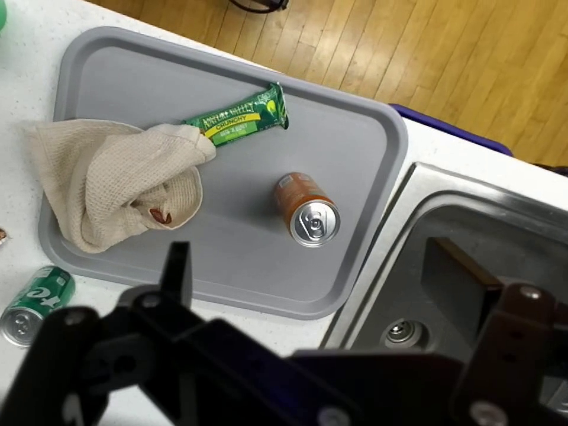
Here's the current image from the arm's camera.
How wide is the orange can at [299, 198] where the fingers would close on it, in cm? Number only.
5.2
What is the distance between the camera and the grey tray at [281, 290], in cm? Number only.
59.7
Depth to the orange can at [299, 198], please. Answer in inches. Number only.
18.0
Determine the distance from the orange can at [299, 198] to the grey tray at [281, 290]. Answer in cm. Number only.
18.6
